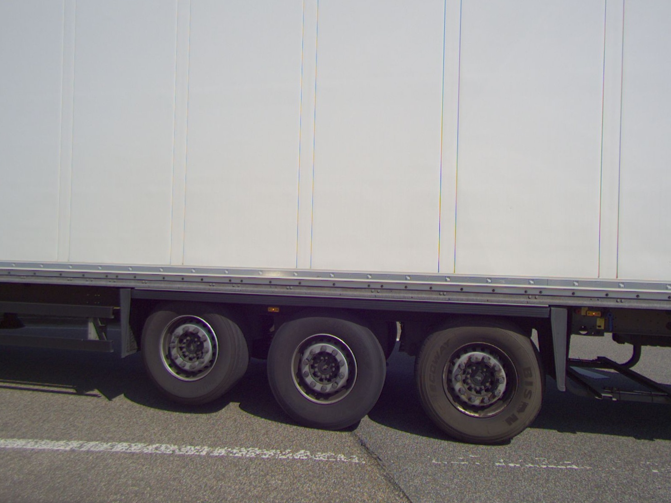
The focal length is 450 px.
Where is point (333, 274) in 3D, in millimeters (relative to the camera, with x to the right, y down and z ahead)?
(-11, 192, 3800)

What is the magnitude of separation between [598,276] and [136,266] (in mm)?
4093

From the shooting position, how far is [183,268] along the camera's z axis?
4087 mm

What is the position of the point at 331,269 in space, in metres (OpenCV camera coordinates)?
(-0.04, 0.15, 3.82)

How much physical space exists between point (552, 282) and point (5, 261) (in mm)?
5170

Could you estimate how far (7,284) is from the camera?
15.9ft

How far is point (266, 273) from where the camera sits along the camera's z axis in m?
3.99

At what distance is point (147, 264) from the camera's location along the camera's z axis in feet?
13.7

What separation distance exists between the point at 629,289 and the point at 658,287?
24cm

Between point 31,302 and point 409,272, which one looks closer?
point 409,272

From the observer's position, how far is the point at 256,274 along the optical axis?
4.14 metres

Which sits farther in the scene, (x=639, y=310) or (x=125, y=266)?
(x=125, y=266)

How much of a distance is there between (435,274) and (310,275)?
1109 mm

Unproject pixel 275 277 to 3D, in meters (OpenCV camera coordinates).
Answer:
(-0.57, 0.24, 4.26)

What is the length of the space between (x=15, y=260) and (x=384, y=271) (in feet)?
12.3

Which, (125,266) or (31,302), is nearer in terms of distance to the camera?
(125,266)

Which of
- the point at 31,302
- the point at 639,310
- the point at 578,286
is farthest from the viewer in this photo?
the point at 31,302

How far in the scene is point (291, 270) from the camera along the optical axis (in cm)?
387

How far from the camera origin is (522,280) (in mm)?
3497

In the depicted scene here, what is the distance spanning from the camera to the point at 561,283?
11.5 ft

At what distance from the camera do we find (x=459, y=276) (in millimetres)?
3585

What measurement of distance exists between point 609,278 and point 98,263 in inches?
175

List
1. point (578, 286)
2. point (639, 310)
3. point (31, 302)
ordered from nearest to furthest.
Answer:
point (639, 310), point (578, 286), point (31, 302)
